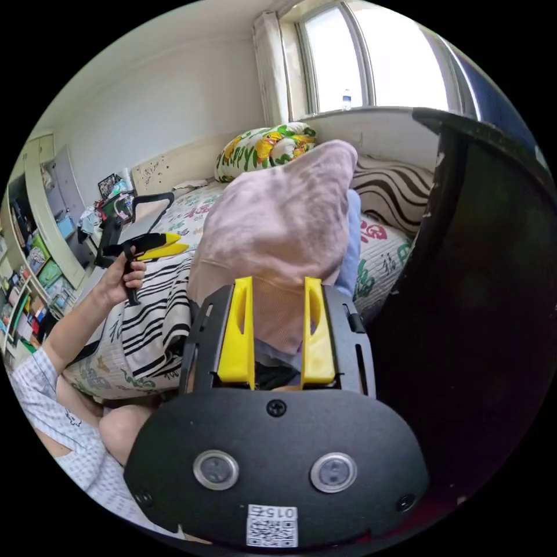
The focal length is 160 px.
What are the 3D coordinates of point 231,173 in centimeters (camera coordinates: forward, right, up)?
(136.3, -47.3, 106.3)

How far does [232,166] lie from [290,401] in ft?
5.605

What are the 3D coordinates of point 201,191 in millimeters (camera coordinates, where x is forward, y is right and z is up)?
(1534, -871, 1009)

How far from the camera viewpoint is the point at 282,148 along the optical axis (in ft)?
2.972

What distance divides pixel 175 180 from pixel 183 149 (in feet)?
1.511

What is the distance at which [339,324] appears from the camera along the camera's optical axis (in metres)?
0.079

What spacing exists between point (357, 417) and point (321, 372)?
24 millimetres

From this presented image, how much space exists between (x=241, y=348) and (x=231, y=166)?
1.707m

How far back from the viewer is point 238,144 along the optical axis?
44.27 inches

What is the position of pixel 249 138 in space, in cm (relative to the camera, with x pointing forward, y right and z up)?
(102.3, -24.6, 117.2)

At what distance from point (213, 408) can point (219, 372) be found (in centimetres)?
1.8

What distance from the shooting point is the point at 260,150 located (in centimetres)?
91.8

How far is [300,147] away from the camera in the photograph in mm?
935

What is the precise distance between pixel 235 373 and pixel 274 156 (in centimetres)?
129.4

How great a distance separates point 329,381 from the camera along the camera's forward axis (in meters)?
0.057

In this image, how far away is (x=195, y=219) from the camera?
860mm

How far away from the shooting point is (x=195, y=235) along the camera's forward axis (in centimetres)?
69.9

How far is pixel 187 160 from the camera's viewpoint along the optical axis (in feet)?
5.508
